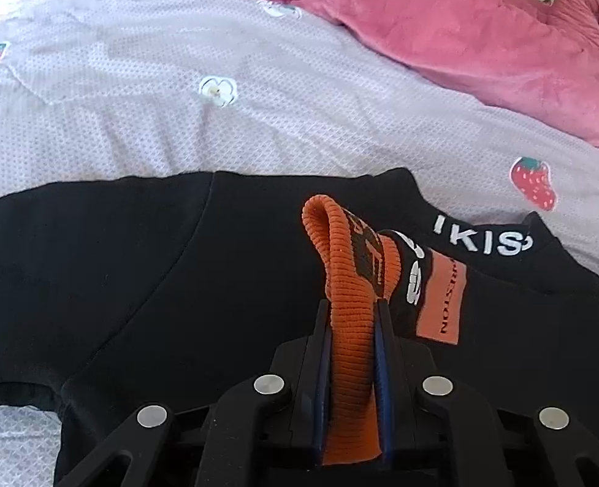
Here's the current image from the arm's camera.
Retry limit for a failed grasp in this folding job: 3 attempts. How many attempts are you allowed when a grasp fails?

3 attempts.

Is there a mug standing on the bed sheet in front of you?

No, there isn't.

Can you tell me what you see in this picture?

My black gripper is pinching a bunched-up orange part of a black garment lying on a pale sheet with strawberry and flower prints, with pink fabric at the top right.

Who is nearer to the camera, the lilac bedspread seen at (168, 102) or the black sweatshirt seen at (45, 298)?

the black sweatshirt

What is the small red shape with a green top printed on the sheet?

A strawberry.

